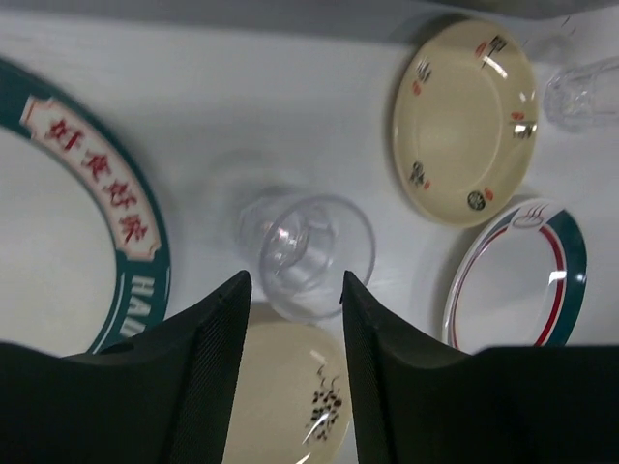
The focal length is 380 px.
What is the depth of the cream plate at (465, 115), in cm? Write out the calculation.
Physical size ≈ 15.0 cm
Edge pixels: (446, 224), (482, 22)
Apparent size = √((482 − 446)² + (224 − 22)²) = 205 px
Depth = focal length × physical size ÷ apparent size = 380 × 15.0 ÷ 205 = 27.8 cm
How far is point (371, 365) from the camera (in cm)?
6.7
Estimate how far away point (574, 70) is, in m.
0.347
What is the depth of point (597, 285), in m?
0.452
